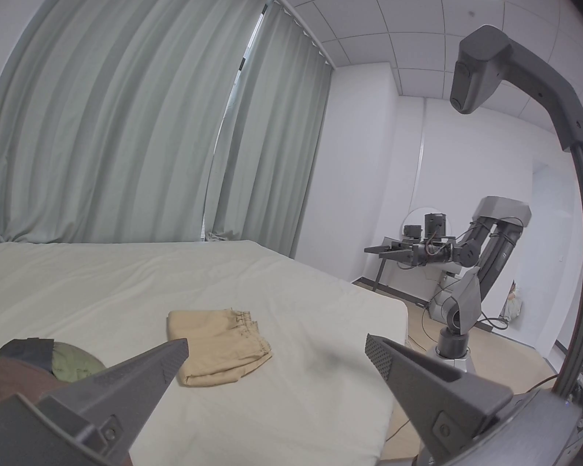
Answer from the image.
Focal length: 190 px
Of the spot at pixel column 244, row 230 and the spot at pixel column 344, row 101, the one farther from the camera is the spot at pixel column 344, row 101.
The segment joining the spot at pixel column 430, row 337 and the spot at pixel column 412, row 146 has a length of 2.47 m.
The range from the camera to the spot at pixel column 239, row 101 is 1.33 m.
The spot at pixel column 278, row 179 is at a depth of 1.95 m.
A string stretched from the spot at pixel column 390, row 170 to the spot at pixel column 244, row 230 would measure 2.22 m.
